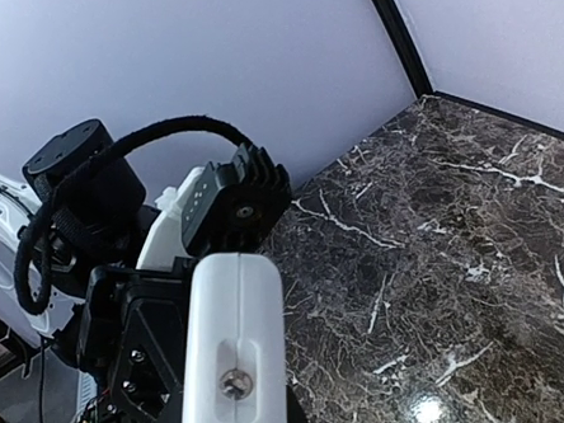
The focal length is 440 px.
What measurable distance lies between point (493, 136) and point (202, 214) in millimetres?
579

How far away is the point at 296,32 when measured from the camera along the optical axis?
2.424 feet

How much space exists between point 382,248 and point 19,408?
2.359ft

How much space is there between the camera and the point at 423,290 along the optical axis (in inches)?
19.37

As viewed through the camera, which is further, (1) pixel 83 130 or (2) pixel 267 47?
(2) pixel 267 47

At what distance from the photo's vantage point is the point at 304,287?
0.598 meters

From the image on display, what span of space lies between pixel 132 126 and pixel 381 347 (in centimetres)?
52.9

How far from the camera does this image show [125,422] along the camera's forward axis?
547 mm

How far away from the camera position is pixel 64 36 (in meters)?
0.602

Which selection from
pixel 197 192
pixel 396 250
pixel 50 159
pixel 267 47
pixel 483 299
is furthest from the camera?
pixel 267 47

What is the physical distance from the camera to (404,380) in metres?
0.418

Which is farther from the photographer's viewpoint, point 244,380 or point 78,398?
point 78,398

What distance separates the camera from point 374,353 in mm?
463

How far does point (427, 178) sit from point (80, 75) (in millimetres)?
576

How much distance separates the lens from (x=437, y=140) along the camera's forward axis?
27.01 inches

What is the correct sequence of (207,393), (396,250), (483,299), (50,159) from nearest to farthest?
1. (207,393)
2. (50,159)
3. (483,299)
4. (396,250)

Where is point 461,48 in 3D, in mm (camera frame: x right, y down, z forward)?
(316, -272, 675)

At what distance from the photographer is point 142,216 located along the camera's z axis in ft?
0.927

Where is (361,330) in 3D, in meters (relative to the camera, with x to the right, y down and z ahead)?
(0.095, 0.140, 0.495)

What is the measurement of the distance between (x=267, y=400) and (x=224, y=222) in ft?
0.408

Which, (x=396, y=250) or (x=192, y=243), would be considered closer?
(x=192, y=243)

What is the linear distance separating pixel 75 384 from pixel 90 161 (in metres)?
0.598

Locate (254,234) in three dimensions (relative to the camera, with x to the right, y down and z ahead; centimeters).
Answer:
(-1.2, 1.0, 19.7)
